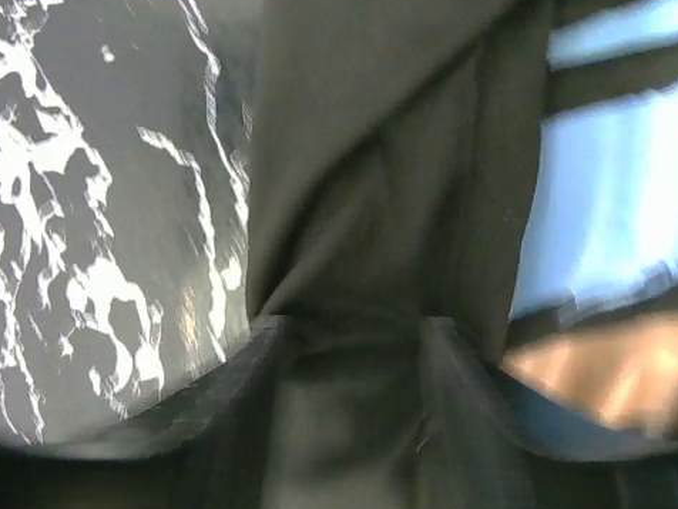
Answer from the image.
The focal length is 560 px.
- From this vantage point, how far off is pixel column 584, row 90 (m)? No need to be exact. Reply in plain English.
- Its depth is about 0.13 meters.
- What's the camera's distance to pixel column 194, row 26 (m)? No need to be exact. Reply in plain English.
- Looks like 0.16 meters.
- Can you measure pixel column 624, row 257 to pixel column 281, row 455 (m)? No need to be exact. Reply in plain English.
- It comes to 0.10 meters.
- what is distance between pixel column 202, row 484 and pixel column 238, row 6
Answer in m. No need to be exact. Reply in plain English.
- I get 0.13 meters.
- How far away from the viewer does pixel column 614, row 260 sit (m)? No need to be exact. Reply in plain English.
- 0.13 meters, roughly.
